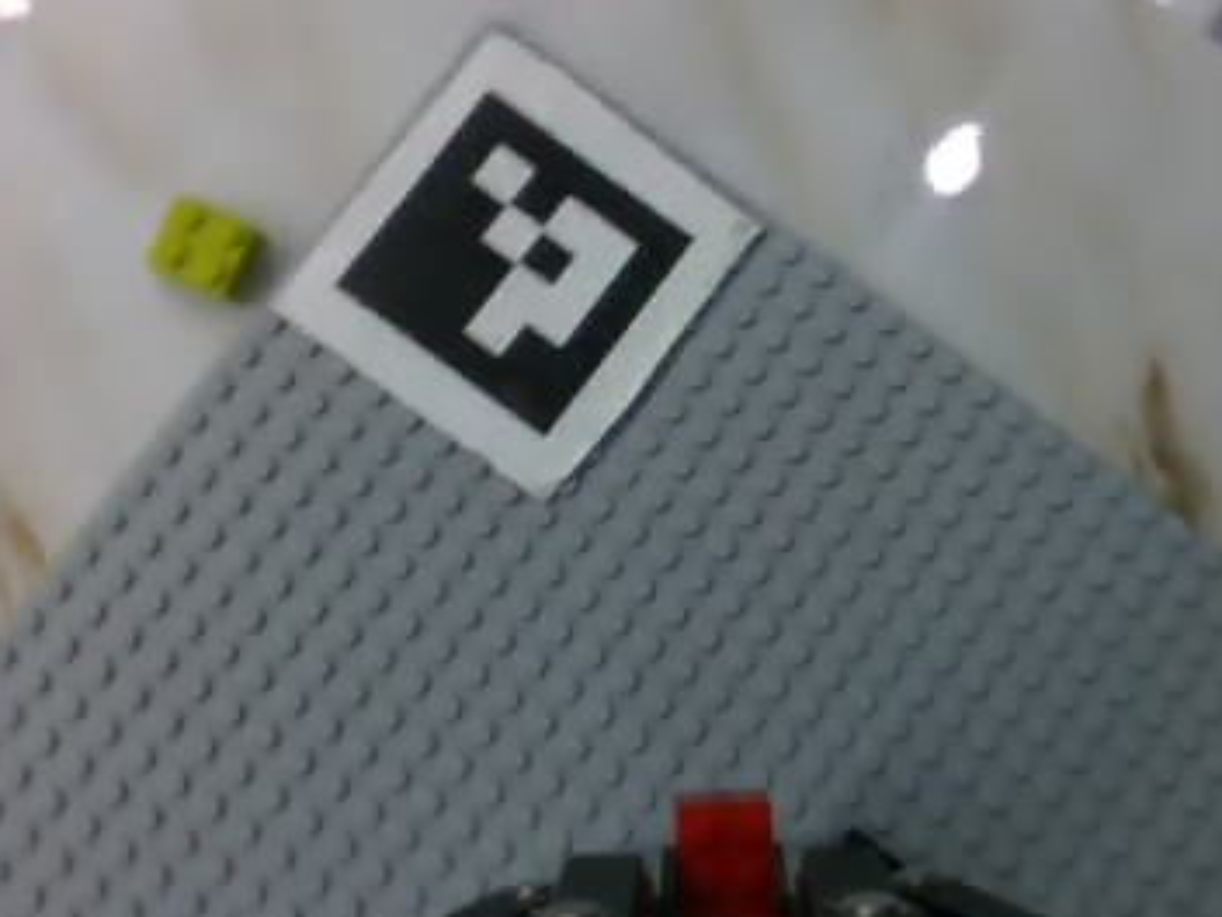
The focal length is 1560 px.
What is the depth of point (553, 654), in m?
0.301
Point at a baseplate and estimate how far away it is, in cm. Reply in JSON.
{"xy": [366, 679], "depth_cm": 29.9}
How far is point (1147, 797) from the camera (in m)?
0.307
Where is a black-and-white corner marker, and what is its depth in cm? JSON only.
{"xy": [525, 251], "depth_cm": 30.6}
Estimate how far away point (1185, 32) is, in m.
0.325
